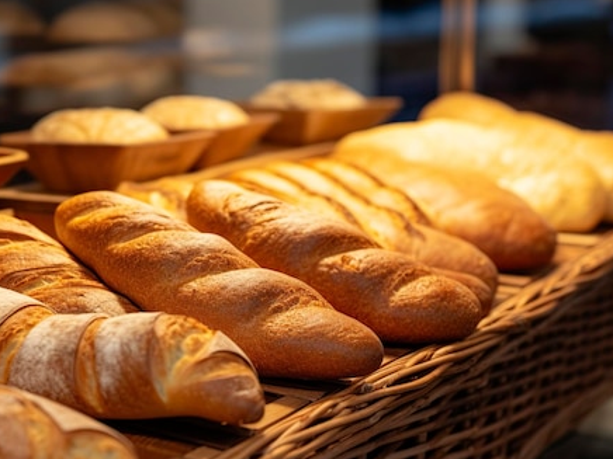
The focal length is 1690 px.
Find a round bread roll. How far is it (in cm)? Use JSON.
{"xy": [99, 127], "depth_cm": 152.2}
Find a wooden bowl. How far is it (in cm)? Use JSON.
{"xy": [104, 159], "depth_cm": 148.4}
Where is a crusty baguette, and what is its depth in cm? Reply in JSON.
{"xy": [44, 340], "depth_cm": 113.8}
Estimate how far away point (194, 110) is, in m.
1.658
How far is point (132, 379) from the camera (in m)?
1.118
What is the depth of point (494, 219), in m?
1.562
